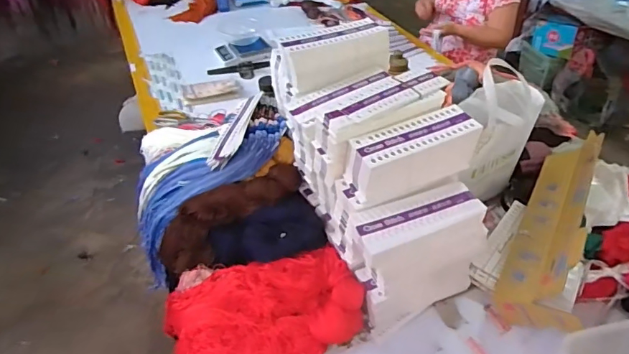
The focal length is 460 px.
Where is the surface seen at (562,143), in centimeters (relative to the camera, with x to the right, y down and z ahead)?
(75.4, -10.3, 139.2)

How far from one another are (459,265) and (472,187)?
8.15 inches

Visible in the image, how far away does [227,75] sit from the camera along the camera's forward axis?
1816mm

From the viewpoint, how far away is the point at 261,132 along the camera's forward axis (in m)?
1.099

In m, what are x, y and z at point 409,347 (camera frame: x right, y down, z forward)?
(0.194, 0.348, 0.931)

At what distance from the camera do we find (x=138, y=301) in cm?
168.8

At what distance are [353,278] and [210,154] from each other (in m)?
0.472

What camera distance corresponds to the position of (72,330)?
66.23 inches

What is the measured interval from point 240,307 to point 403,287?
33.1cm

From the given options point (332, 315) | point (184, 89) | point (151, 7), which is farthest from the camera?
point (151, 7)

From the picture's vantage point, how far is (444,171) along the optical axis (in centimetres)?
89.2

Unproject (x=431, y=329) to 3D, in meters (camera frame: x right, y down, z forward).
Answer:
(0.242, 0.317, 0.947)

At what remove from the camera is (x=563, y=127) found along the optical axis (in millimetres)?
1404

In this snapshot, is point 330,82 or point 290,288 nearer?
point 290,288

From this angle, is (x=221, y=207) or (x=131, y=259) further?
(x=131, y=259)

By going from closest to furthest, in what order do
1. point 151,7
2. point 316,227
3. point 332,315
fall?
1. point 332,315
2. point 316,227
3. point 151,7

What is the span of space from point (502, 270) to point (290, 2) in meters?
1.782

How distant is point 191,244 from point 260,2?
5.519 feet

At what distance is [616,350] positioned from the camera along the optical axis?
2.630 feet

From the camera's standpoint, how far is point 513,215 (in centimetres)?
114.1

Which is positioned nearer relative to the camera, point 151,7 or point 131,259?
point 131,259

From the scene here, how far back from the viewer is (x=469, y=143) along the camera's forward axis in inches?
34.62

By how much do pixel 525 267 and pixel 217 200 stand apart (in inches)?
27.09
